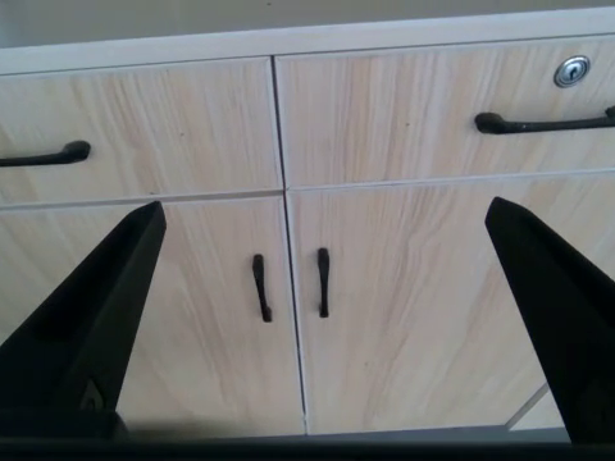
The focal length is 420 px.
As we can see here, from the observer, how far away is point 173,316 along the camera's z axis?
59.4 cm

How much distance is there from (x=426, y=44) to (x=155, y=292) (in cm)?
42.0

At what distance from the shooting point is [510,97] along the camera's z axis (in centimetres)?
35.5

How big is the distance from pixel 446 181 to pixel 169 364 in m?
0.567

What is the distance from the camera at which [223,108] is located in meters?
0.332

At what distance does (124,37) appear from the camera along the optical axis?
0.288 metres

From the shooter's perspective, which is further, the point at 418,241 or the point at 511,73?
the point at 418,241

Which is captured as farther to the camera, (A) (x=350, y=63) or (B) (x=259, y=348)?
(B) (x=259, y=348)

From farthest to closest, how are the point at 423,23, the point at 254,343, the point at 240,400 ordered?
1. the point at 240,400
2. the point at 254,343
3. the point at 423,23

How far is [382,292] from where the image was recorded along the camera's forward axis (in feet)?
1.944

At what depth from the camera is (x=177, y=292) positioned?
54.3 cm

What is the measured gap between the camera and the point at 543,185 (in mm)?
442

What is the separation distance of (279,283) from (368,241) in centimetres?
13.0

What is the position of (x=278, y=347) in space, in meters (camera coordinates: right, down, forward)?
(-0.048, 0.195, 0.703)

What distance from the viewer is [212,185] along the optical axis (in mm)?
396

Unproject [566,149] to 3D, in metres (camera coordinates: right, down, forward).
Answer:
(0.245, -0.077, 0.402)

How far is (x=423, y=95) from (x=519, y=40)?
0.076m
